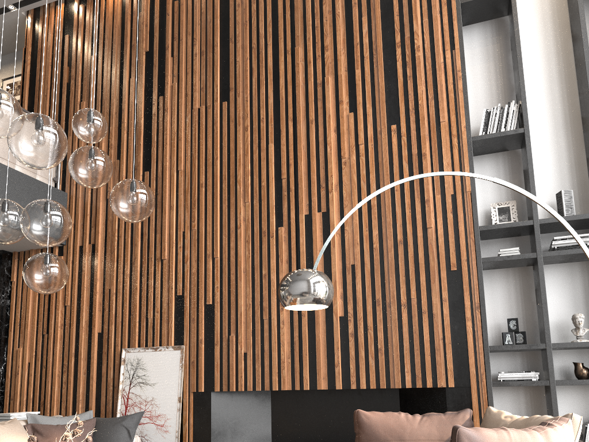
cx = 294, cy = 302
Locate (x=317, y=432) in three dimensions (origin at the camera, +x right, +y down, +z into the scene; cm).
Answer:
(22, 124, 483)

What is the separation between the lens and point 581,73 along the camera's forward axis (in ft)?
14.2

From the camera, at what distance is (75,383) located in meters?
5.32

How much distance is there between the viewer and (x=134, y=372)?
502 cm

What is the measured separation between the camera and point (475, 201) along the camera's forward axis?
4.34 m

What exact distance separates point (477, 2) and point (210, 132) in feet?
9.14

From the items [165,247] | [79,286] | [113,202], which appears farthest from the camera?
[79,286]

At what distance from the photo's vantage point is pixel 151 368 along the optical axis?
497 centimetres

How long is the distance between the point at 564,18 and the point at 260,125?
9.73ft

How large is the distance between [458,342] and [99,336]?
141 inches

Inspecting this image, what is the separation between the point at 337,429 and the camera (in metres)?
4.77

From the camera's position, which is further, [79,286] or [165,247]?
[79,286]

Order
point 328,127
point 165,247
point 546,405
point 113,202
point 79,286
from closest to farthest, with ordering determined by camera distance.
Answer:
point 113,202
point 546,405
point 328,127
point 165,247
point 79,286

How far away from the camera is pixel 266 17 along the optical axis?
5157 mm

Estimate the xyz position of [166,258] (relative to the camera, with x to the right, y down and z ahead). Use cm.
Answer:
(-130, -46, 513)

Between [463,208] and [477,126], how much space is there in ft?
3.52

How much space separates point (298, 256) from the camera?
467cm

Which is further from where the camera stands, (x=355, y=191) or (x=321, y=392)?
(x=321, y=392)

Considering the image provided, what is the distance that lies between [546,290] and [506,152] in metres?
1.33

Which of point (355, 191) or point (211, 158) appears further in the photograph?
point (211, 158)

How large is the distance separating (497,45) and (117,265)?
4.38m

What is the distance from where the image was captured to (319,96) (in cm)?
481

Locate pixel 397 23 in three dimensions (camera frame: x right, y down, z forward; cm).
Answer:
(95, -257, 464)
